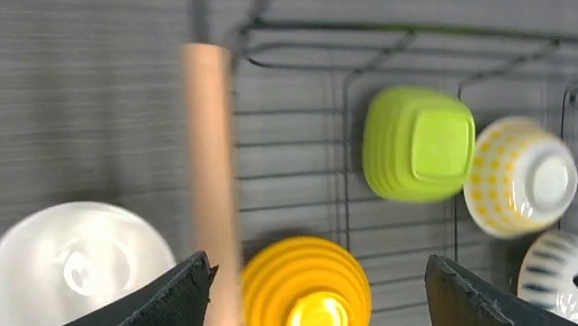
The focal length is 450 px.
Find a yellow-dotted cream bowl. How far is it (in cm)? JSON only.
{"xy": [520, 188], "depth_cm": 40.0}
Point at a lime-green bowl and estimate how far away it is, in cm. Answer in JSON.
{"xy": [418, 144], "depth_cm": 36.1}
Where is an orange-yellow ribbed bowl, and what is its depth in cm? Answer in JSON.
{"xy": [306, 287], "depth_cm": 34.5}
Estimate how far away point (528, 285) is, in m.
0.425
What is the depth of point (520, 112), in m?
0.478
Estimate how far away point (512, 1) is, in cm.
46.2
